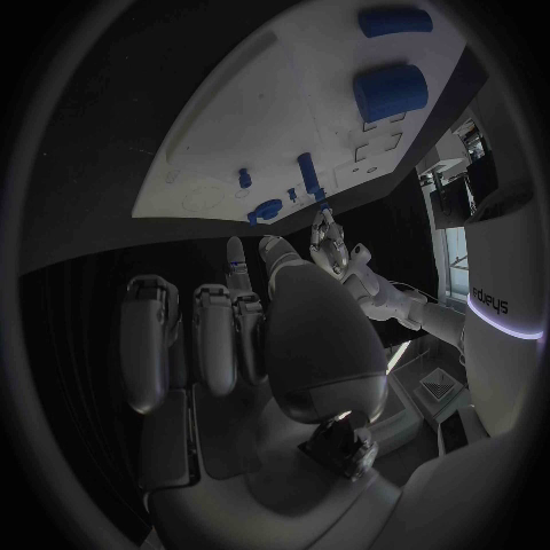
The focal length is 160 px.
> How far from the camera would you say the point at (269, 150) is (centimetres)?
around 13.4 centimetres
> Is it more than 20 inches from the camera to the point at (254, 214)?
no
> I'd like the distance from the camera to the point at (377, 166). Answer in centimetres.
around 23.8 centimetres
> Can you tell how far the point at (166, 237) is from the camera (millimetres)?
around 274 millimetres
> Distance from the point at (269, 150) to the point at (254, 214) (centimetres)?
around 19.4 centimetres
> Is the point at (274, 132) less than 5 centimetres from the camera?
no
